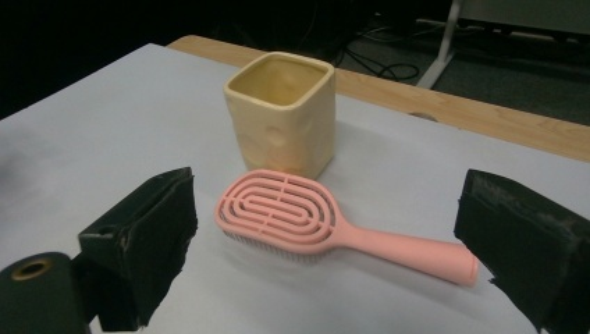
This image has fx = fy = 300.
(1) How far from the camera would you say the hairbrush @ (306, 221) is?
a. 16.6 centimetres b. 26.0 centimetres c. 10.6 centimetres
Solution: b.
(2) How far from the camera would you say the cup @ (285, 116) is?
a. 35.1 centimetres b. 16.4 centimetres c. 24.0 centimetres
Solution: c.
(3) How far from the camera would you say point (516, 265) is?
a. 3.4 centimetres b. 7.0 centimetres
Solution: b.
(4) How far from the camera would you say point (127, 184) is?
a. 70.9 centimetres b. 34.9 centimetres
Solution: b.
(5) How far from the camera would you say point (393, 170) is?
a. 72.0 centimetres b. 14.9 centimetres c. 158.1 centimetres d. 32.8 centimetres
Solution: d.
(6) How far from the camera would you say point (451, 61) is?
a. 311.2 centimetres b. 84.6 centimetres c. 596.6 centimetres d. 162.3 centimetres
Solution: d.
